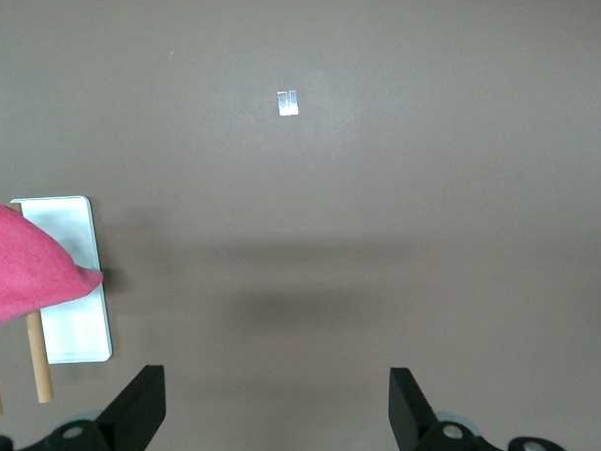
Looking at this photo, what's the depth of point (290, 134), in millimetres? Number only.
507

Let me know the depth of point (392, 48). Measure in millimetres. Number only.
490

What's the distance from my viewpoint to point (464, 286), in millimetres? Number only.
535

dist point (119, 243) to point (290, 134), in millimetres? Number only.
283

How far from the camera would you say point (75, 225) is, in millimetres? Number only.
524

